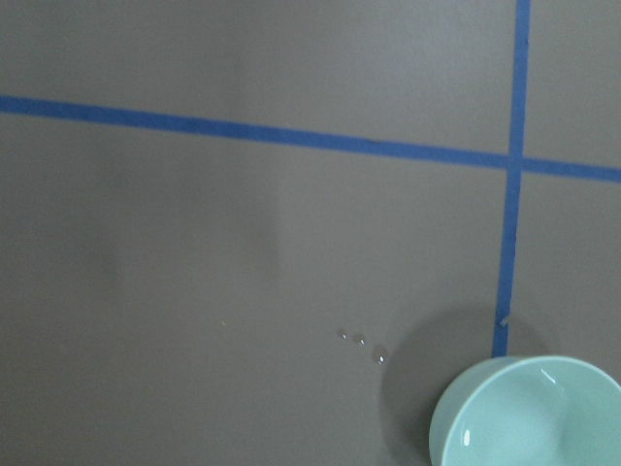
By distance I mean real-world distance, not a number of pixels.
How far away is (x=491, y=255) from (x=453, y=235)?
2.8 centimetres

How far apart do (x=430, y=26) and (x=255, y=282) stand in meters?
0.190

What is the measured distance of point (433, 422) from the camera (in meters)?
0.263

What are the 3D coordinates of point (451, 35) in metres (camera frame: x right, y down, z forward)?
(0.088, -0.125, 0.281)

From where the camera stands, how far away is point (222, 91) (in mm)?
264

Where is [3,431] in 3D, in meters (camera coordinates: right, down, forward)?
(-0.170, 0.109, 0.248)

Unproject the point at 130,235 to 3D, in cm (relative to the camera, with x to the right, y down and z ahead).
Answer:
(-10.3, 0.0, 25.7)

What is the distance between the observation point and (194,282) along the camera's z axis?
0.261 m

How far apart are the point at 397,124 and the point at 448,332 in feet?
0.433

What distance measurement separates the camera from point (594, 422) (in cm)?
26.5

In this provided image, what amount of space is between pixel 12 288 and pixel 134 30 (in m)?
0.161

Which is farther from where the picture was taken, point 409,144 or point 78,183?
point 409,144

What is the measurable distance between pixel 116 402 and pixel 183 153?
0.481 ft

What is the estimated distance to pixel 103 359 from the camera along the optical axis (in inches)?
10.02

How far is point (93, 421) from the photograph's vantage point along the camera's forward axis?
0.254 metres

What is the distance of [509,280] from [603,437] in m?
0.103

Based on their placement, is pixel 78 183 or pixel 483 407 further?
pixel 483 407

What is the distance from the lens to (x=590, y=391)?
26.2cm

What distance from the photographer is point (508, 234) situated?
0.933 ft

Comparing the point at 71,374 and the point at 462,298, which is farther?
the point at 462,298

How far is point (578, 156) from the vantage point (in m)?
0.291
